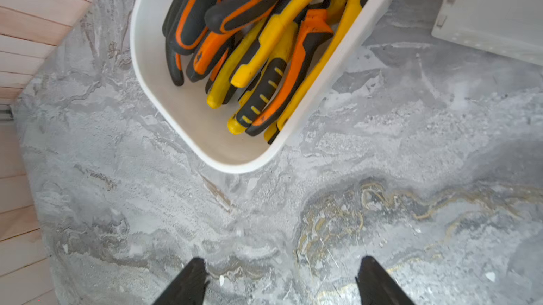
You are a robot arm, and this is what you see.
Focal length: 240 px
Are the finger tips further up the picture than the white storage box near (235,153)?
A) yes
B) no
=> B
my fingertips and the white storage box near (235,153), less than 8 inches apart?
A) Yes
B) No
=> A
